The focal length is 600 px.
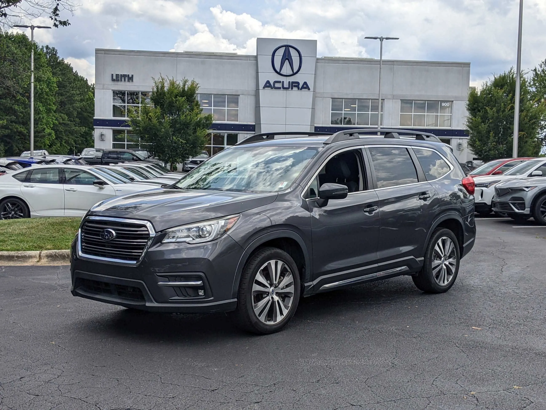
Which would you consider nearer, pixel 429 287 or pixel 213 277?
pixel 213 277

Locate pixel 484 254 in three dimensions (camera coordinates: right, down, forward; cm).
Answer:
(366, 85, 1034)

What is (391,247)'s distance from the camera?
649cm

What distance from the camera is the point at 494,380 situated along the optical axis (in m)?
4.40

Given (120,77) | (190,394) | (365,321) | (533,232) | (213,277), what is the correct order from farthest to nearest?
(120,77) > (533,232) > (365,321) > (213,277) > (190,394)

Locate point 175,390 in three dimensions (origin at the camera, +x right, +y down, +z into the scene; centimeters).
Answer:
(-67, 128, 413)

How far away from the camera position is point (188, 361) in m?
4.75

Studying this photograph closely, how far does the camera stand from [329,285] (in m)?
5.94

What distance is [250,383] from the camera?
429 centimetres

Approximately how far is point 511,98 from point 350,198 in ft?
111

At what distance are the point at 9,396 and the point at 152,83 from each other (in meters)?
49.7

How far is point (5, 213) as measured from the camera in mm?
13633

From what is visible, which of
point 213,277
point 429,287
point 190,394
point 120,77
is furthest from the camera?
point 120,77

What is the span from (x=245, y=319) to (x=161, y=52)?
49.0 metres

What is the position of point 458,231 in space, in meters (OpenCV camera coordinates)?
(2.34, 0.34, 7.54)

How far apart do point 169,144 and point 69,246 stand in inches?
835

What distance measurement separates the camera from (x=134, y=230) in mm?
5055

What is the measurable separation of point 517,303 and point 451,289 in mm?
957

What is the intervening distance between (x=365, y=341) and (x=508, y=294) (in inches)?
112

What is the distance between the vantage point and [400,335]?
18.1ft

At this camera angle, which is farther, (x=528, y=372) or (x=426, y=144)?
(x=426, y=144)

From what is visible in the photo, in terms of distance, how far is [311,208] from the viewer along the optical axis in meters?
5.75

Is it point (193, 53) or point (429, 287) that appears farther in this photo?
point (193, 53)
